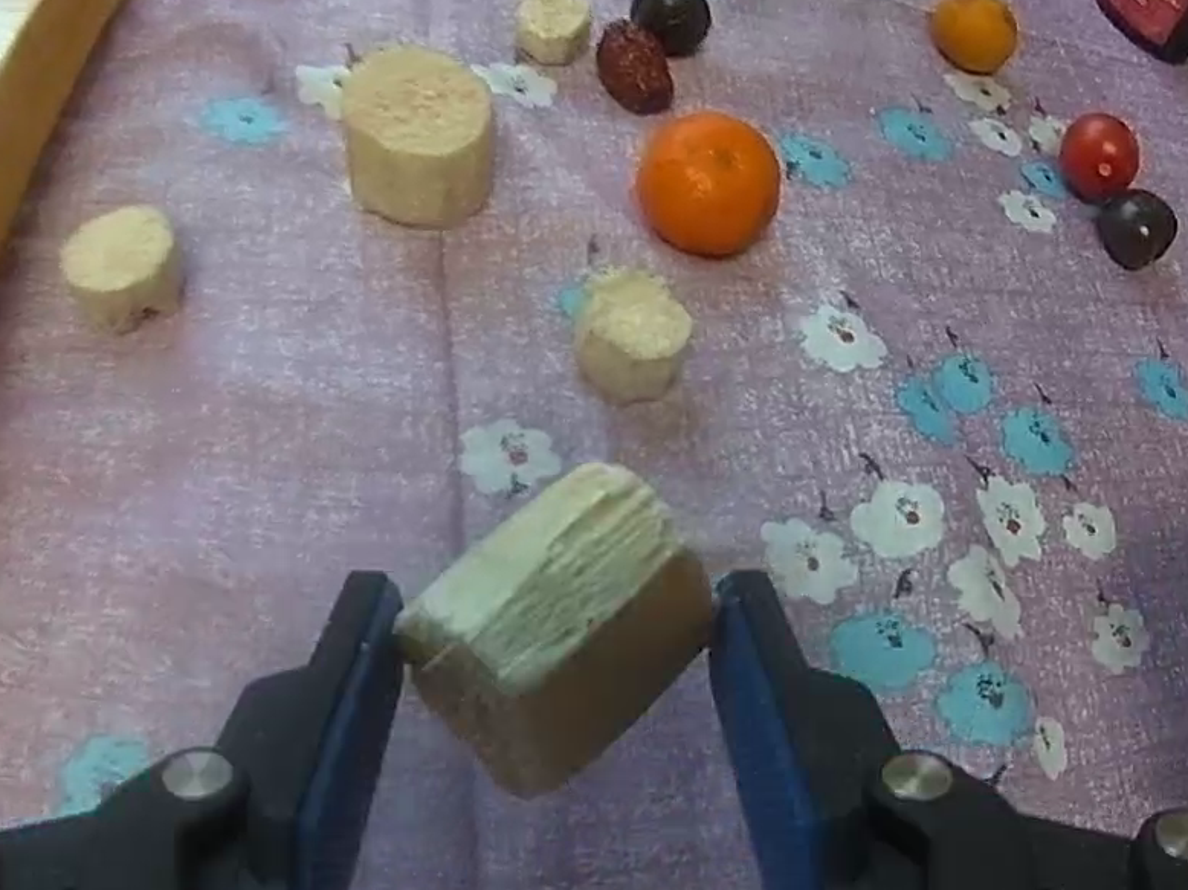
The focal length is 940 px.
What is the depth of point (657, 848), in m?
0.156
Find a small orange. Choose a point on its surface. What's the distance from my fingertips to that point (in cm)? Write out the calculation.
Where the fingertips would meet: at (548, 598), depth ~ 13.1 cm
Small orange: at (704, 180), depth ~ 21.7 cm
Ahead = object depth - fingertip depth = 21.7 - 13.1 = 8.6 cm
Right of the fingertips ~ 3.7 cm
Down from the fingertips ~ -7.6 cm
Total distance = sqrt(ahead**2 + right**2 + down**2) = sqrt(8.6**2 + 3.7**2 + (-7.6)**2) = 12.1 cm
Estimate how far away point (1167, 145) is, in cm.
31.5
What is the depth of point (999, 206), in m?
0.271
